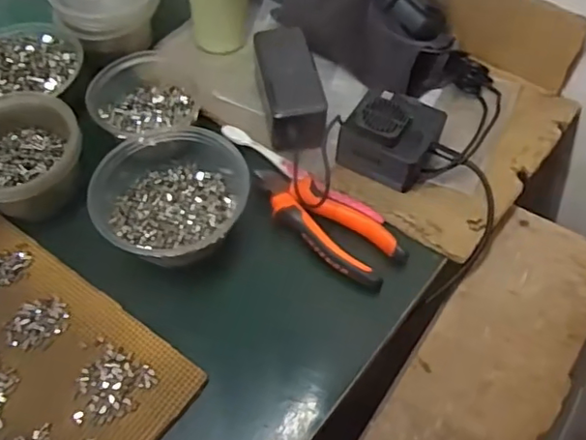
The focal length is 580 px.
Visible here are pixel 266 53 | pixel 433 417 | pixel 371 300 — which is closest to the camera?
pixel 433 417

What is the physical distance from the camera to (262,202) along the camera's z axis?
54.7cm

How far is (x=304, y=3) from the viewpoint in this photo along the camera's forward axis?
65.1 centimetres

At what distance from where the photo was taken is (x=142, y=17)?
621mm

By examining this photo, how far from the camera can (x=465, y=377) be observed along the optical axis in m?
0.48

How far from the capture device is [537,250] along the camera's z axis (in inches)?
21.47

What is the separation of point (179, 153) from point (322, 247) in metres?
0.17

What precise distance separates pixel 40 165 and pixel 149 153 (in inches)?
3.95

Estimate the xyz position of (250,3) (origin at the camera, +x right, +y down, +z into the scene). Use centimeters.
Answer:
(-5.0, -24.6, 66.8)

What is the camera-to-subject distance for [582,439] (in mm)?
401

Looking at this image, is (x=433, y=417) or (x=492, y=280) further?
(x=492, y=280)

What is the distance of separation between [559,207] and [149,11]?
52.8 centimetres

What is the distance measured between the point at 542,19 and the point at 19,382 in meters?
0.58

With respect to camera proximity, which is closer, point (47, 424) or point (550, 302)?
point (47, 424)

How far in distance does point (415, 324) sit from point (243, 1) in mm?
390

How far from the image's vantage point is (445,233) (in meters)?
0.53

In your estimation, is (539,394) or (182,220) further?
(182,220)

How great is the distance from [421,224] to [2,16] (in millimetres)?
632

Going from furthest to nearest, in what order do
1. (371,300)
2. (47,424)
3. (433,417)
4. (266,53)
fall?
(266,53), (371,300), (433,417), (47,424)

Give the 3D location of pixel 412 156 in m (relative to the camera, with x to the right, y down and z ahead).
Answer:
(0.103, -0.056, 0.526)

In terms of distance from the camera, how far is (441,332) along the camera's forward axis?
1.634ft

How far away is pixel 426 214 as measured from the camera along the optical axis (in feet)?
1.77

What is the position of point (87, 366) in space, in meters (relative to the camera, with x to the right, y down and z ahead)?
(-0.163, 0.116, 0.444)
